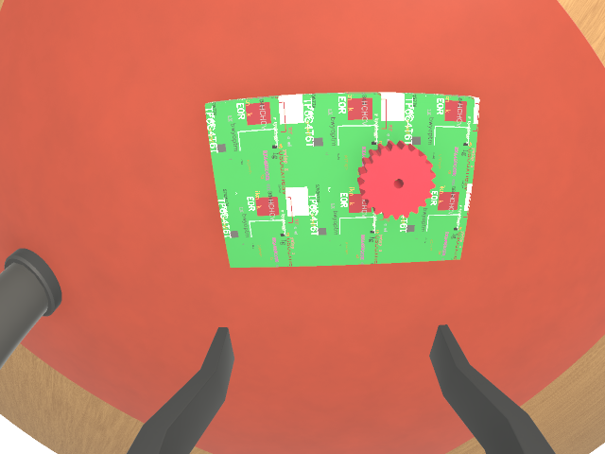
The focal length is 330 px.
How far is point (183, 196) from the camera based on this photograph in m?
0.27

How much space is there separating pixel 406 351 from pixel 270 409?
19.6 cm

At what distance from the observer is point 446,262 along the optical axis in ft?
0.92

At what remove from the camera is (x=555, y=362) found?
346mm

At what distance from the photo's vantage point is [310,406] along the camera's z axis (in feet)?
1.26

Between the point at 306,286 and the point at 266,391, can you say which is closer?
the point at 306,286

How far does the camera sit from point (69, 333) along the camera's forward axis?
1.182 ft

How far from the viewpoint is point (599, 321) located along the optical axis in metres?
0.31

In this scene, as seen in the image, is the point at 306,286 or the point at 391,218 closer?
the point at 391,218

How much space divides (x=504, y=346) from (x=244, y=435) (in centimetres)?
38.5

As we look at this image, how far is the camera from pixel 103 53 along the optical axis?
0.21 m

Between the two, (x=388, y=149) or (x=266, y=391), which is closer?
(x=388, y=149)

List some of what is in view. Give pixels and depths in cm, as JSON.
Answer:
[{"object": "gear", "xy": [391, 169], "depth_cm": 21.5}, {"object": "book", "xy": [315, 176], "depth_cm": 23.8}]

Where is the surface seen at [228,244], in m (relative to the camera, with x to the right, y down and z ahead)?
(-0.060, 0.014, 0.267)

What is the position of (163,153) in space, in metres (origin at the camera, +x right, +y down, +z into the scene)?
(-0.113, -0.059, 0.249)

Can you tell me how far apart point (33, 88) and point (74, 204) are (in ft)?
0.40

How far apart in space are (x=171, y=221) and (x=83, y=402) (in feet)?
7.73

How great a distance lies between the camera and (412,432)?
0.41 m
